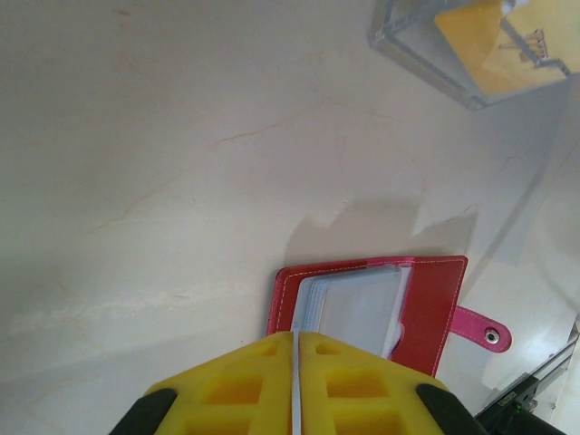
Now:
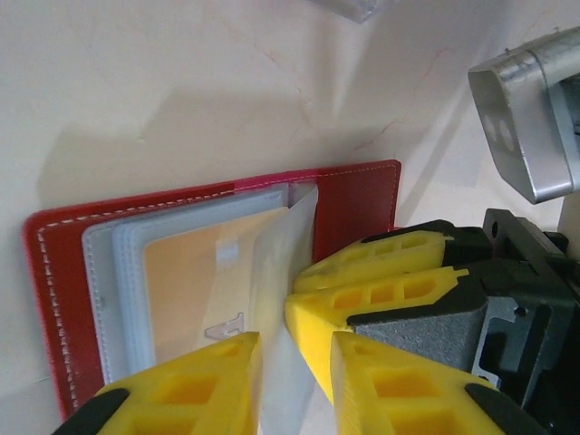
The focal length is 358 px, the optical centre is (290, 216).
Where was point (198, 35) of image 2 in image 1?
[382, 147]
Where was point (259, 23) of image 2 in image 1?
[411, 140]
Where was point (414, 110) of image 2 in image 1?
[487, 197]
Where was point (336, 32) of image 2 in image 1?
[448, 145]
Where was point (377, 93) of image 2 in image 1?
[465, 185]
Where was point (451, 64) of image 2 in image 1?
[516, 167]
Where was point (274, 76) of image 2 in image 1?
[412, 171]
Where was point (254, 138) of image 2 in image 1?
[394, 207]
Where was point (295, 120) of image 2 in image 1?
[417, 198]
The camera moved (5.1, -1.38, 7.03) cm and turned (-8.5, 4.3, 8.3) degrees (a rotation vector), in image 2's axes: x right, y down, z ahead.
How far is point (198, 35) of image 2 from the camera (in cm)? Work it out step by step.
Match in image 1: (382, 147)
Lens distortion: small
With the camera's turn undone = (382, 147) rotated by (8.5, -4.3, -8.3) degrees = (342, 80)
Disparity in x = 342 - 198 = 144 px
Pixels from centre = 342 - 290 = 52 px
Depth = (focal length · move right - pixels from centre · move ahead) / disparity = (358 · 5.1 - 52 · 7.03) / 144 = (1825.8 - 365.56) / 144 = 1460.24 / 144 = 10.1 cm
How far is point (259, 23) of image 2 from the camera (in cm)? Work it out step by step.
Match in image 1: (411, 140)
Lens distortion: small
With the camera's turn undone = (411, 140) rotated by (8.5, -4.3, -8.3) degrees = (370, 69)
Disparity in x = 370 - 259 = 111 px
Pixels from centre = 370 - 290 = 80 px
Depth = (focal length · move right - pixels from centre · move ahead) / disparity = (358 · 5.1 - 80 · 7.03) / 111 = (1825.8 - 562.4) / 111 = 1263.4 / 111 = 11.4 cm
